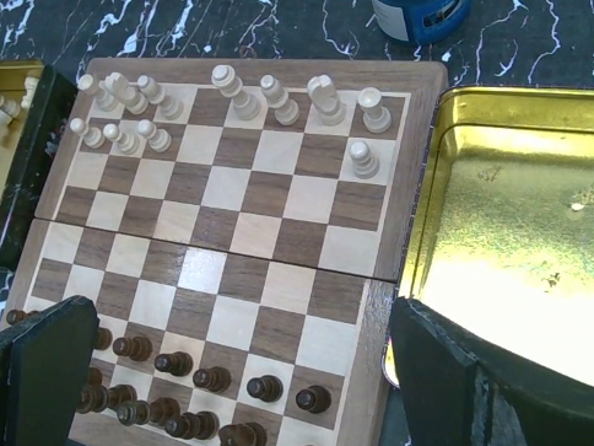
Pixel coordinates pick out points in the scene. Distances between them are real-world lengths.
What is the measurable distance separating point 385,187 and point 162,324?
0.168 metres

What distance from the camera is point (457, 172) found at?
1.106 ft

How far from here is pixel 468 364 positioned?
96 millimetres

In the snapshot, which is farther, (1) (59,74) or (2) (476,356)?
(1) (59,74)

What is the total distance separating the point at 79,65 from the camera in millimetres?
479

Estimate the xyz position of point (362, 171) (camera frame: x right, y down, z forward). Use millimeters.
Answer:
(39, -31, 327)

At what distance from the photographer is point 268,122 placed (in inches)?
14.43

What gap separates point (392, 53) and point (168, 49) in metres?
0.189

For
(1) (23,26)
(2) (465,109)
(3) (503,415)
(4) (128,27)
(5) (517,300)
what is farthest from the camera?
(1) (23,26)

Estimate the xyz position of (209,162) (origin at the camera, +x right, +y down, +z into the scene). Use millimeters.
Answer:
(-62, -42, 371)

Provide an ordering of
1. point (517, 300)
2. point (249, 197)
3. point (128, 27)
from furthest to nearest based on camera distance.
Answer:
point (128, 27), point (249, 197), point (517, 300)

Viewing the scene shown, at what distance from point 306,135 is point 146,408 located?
0.643ft

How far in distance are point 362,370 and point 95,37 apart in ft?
1.259

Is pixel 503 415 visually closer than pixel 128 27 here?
Yes

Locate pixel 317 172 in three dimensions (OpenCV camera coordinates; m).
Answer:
(0.012, -0.032, 0.343)

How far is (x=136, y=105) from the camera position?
399mm

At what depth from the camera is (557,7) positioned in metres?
0.355

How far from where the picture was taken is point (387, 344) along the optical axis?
29.2cm

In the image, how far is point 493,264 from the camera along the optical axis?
1.030 ft

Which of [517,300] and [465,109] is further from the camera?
[465,109]

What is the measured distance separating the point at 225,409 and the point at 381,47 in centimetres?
26.8

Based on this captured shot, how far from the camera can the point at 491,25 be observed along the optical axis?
366mm

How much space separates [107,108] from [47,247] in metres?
0.117
